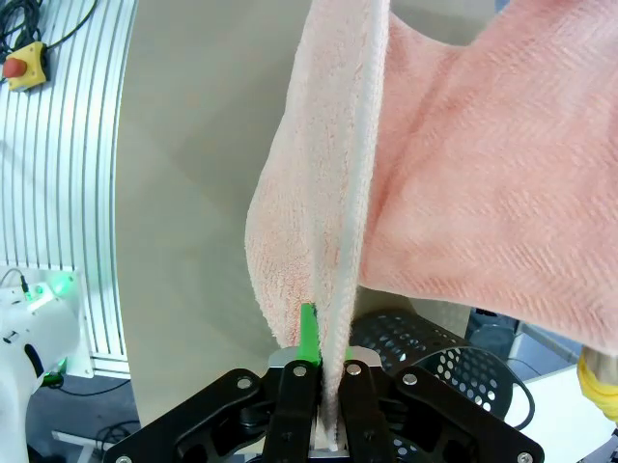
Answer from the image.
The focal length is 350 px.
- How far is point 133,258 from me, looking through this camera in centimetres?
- 46.1 centimeters
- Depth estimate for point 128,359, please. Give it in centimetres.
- 48.8 centimeters
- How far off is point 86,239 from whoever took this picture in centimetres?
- 56.8 centimeters
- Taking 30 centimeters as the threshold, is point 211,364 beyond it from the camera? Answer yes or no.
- yes
